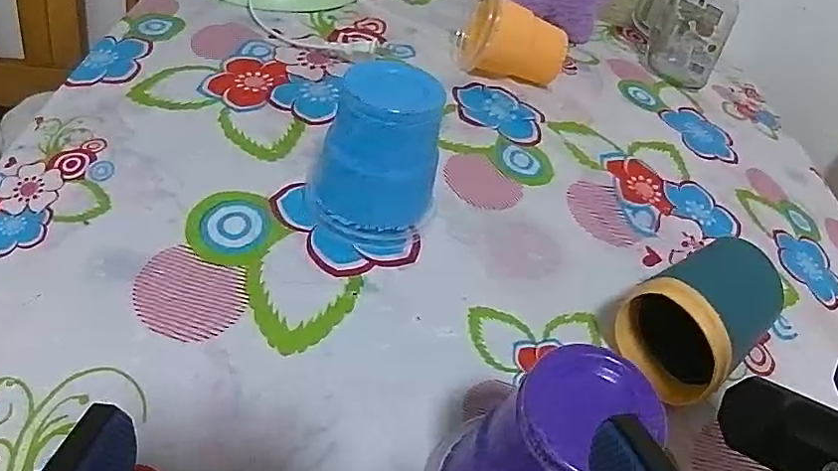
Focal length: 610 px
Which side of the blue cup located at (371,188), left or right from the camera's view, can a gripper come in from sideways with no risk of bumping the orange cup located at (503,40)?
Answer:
Left
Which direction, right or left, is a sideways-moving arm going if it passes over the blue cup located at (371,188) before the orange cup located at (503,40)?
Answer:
Right
